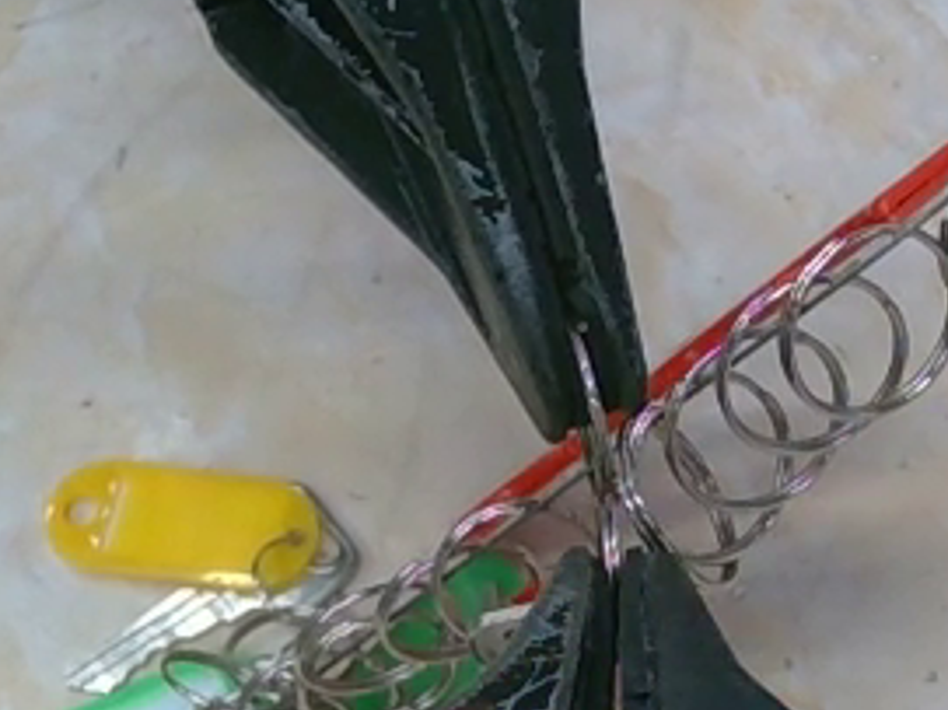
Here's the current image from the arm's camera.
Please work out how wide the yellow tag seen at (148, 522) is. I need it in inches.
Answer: Approximately 0.8 in
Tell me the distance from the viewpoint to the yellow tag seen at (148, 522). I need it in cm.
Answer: Approximately 24.5 cm
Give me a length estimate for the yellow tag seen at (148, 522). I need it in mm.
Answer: Approximately 50 mm
